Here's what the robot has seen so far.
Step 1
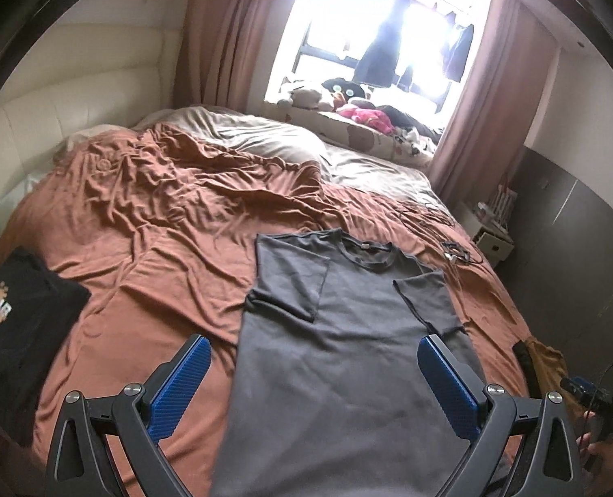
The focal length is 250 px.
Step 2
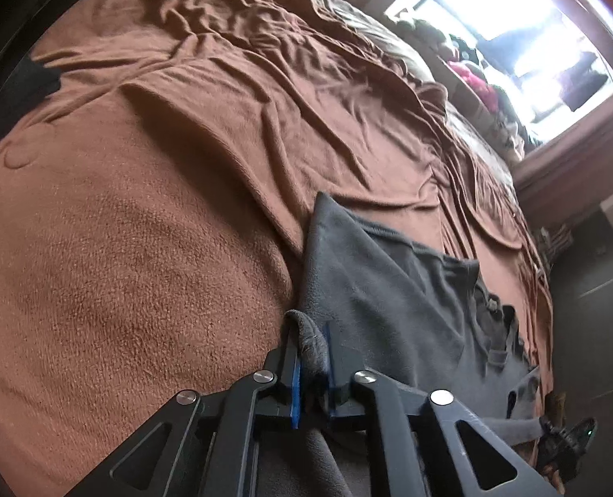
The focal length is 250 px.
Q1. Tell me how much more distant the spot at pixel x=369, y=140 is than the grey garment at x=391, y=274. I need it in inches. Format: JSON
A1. {"answer_in": 4.9}

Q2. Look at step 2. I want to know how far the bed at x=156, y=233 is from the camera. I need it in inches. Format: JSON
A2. {"answer_in": 4.6}

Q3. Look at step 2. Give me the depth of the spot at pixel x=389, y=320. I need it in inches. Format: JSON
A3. {"answer_in": 6.1}

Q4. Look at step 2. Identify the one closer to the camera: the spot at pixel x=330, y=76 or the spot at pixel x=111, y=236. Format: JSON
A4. {"answer": "spot at pixel x=111, y=236"}

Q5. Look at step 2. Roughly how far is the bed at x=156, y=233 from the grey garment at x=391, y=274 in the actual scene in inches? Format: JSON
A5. {"answer_in": 6.4}

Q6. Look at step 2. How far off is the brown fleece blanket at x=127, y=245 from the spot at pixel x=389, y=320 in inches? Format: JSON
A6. {"answer_in": 6.5}

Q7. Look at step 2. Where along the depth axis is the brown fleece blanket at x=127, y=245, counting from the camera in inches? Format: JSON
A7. {"answer_in": 4.2}

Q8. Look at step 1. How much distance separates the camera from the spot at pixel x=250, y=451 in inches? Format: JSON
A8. {"answer_in": 9.4}

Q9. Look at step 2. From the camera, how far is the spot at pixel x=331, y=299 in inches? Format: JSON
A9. {"answer_in": 5.6}

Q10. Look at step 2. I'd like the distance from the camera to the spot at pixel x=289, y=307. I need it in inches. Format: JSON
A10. {"answer_in": 5.5}

